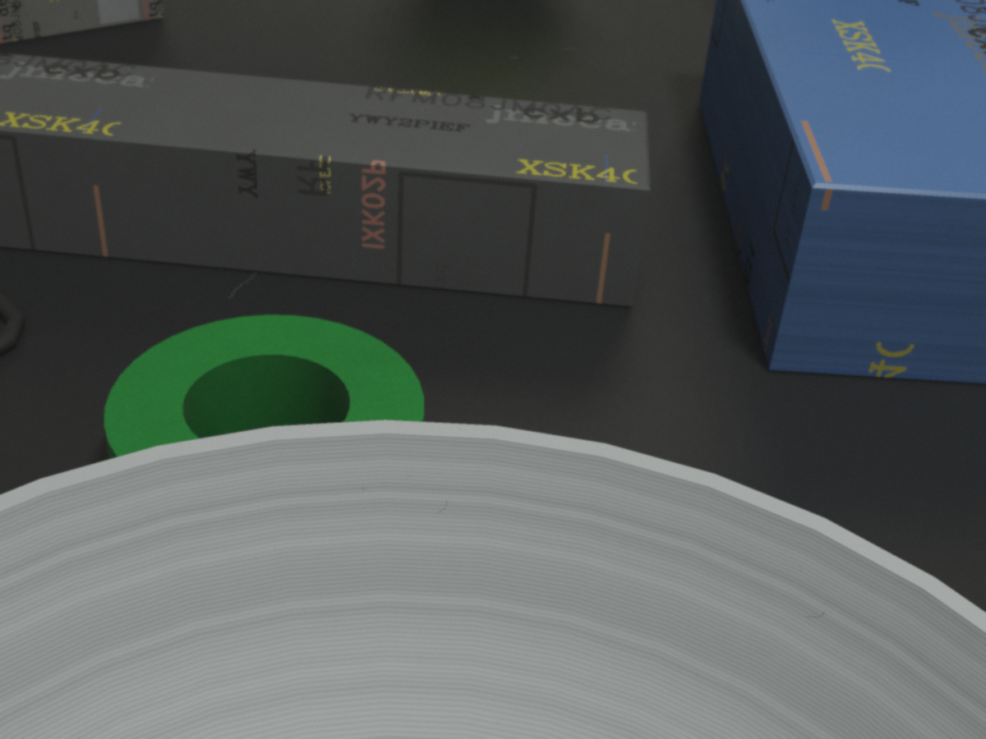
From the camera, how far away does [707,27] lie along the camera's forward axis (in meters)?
0.472

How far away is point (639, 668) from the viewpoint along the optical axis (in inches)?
7.24

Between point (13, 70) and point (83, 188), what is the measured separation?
45 millimetres

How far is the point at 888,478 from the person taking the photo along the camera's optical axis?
0.268 m

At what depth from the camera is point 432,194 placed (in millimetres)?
300

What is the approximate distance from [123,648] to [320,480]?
0.117 ft

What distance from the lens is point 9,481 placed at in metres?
0.251

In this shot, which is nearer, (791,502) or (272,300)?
(791,502)

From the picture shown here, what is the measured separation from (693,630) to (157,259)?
18.8cm

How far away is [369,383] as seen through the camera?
0.252 metres

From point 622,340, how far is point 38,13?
9.61 inches

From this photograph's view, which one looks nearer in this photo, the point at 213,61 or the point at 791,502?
the point at 791,502

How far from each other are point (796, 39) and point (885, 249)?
0.084 metres

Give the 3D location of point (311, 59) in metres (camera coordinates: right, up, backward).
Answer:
(-0.061, 0.104, -0.426)

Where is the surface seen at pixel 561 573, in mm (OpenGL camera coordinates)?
(10, -30, -186)

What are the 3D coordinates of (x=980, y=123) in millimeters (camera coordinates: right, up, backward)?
(114, 58, -297)

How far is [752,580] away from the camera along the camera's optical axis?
0.178m

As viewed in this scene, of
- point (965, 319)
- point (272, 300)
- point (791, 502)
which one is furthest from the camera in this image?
point (272, 300)

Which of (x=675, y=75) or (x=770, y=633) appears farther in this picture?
(x=675, y=75)

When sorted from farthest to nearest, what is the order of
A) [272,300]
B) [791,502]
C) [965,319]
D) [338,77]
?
[338,77] → [272,300] → [965,319] → [791,502]

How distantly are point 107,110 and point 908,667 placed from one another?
231 millimetres

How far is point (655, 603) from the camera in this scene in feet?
0.601

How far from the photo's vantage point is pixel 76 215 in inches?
12.26
